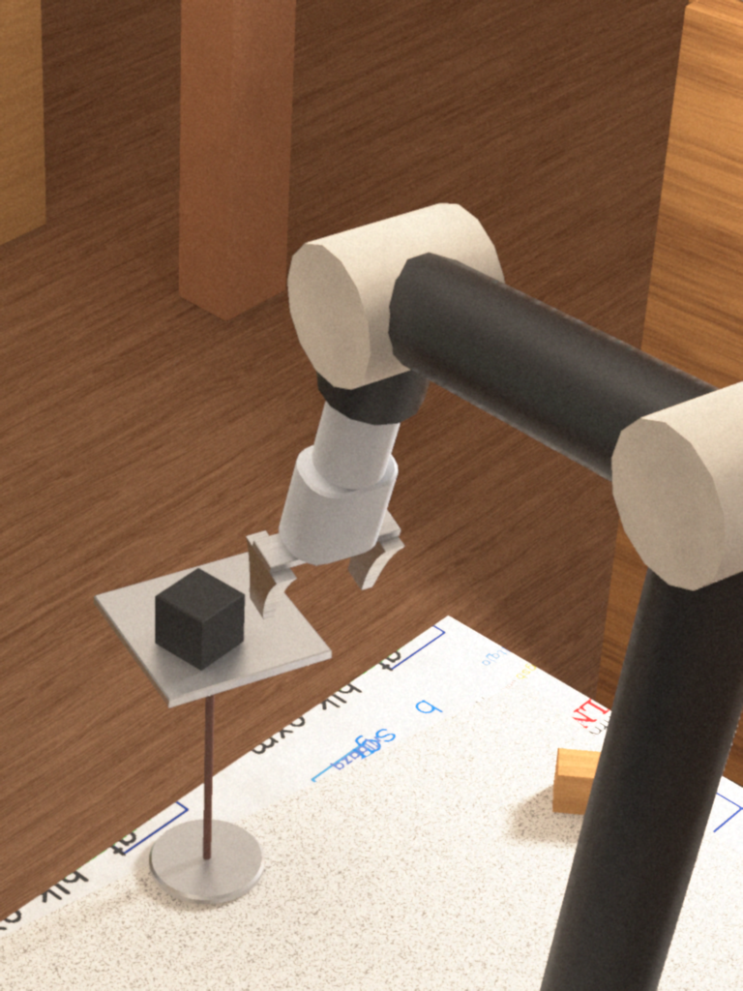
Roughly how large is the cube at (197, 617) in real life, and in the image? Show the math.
Physical size ≈ 6.9 cm
Opposite edges: (157, 594), (241, 643)
Apparent size = sqrt((241 - 157)^2 + (643 - 594)^2) = 97 px
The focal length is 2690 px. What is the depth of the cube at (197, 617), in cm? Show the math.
Distance from the camera = focal length * physical size / apparent size = 2690 * 6.9 / 97 = 191.4 cm
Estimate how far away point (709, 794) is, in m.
1.347
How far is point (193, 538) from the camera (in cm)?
327.6
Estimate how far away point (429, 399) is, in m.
3.546
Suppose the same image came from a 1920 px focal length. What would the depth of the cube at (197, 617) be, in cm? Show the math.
Distance from the camera = focal length * physical size / apparent size = 1920 * 6.9 / 97 = 136.6 cm
